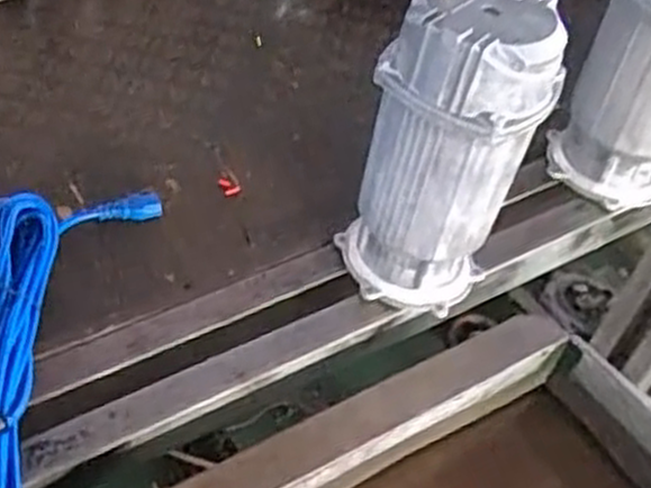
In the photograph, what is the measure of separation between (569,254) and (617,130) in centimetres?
14.1

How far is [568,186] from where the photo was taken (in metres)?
1.033

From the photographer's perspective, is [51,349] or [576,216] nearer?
[51,349]

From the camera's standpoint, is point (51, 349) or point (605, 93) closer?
point (51, 349)

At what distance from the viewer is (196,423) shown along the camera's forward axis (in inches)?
29.92

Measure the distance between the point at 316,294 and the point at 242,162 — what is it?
19.5cm

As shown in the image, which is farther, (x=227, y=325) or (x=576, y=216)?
(x=576, y=216)

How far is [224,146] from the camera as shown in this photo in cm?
98.3

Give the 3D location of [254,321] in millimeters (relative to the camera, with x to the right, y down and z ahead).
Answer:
(-68, 70, 823)

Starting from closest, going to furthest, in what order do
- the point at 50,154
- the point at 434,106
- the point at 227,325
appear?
the point at 434,106 → the point at 227,325 → the point at 50,154

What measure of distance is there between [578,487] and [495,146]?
397mm

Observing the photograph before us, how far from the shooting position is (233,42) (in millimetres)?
1192

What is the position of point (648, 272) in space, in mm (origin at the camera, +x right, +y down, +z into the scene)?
(519, 39, 1560)

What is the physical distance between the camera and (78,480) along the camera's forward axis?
71.9 cm

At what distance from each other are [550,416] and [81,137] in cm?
57.0

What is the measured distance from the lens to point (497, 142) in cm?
70.7

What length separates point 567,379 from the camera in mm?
909

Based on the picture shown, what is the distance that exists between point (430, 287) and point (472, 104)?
0.229 metres

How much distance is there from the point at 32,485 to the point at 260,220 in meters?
0.354

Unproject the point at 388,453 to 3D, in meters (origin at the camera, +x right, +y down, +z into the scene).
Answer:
(0.051, 0.185, 0.829)

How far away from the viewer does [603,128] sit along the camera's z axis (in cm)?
98.4

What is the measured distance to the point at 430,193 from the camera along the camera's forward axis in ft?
2.485

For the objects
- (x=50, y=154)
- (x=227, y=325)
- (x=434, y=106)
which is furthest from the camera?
(x=50, y=154)
